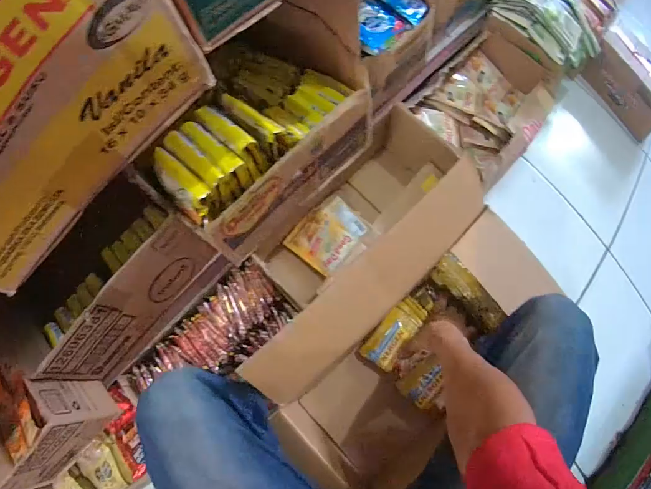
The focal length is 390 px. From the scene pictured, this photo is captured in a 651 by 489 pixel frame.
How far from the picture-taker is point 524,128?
700 mm

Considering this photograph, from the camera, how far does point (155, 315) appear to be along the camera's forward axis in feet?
1.76

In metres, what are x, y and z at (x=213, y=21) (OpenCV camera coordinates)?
(-0.069, -0.162, 0.233)

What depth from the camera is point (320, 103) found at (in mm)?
532

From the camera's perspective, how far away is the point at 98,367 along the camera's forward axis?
490 mm

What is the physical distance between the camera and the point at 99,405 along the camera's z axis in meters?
0.46

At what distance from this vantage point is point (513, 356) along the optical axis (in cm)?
41.9

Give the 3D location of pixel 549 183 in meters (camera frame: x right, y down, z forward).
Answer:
(0.548, -0.159, 0.811)

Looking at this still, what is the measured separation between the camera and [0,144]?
13.5 cm

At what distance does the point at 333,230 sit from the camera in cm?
73.2

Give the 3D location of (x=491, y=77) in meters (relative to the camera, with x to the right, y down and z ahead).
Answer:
(0.419, -0.405, 0.810)

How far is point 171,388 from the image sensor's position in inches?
17.41

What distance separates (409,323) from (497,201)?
350 millimetres

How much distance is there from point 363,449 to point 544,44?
0.90 meters
